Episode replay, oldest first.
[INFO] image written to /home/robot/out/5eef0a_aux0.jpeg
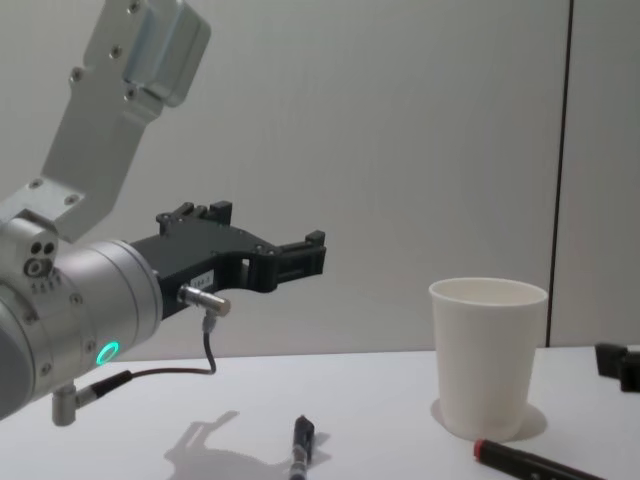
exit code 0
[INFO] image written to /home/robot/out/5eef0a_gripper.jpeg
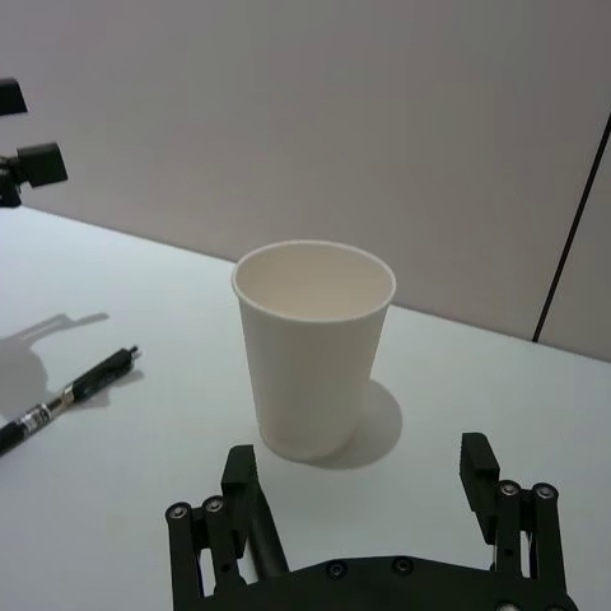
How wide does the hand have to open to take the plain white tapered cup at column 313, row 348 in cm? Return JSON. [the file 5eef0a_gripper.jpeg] {"answer_cm": 7.4}
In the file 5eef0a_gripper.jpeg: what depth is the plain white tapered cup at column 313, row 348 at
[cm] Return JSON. {"answer_cm": 24.7}
